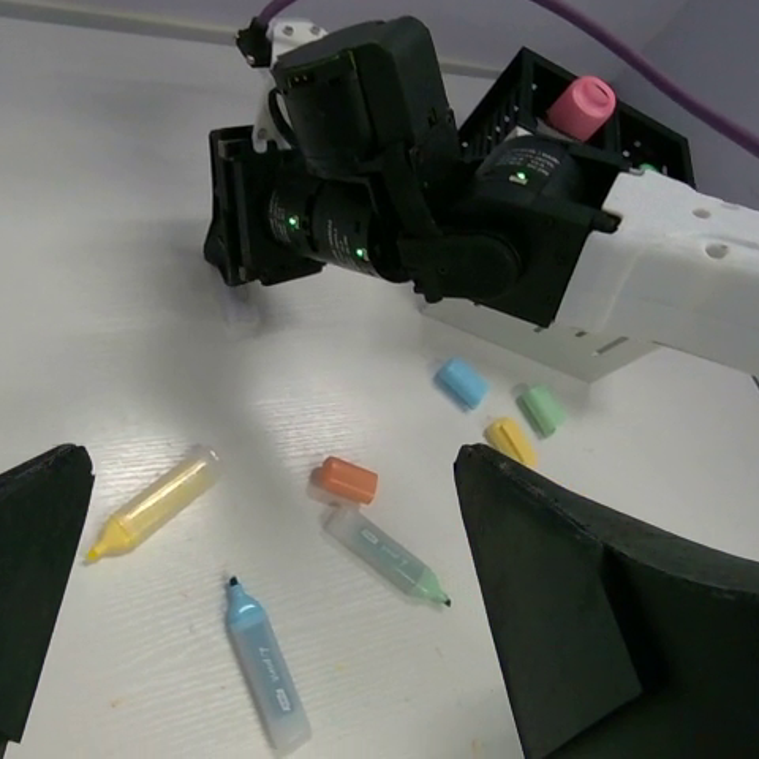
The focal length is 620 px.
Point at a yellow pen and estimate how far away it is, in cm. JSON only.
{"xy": [155, 502], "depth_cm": 38.0}
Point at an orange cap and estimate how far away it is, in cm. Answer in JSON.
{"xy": [345, 481], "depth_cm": 42.9}
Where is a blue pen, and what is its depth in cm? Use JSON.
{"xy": [264, 664], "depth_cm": 36.4}
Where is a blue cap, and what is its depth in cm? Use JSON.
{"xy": [462, 383], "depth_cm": 50.7}
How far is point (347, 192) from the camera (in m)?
0.316
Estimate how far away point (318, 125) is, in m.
0.286
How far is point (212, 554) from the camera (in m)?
0.390
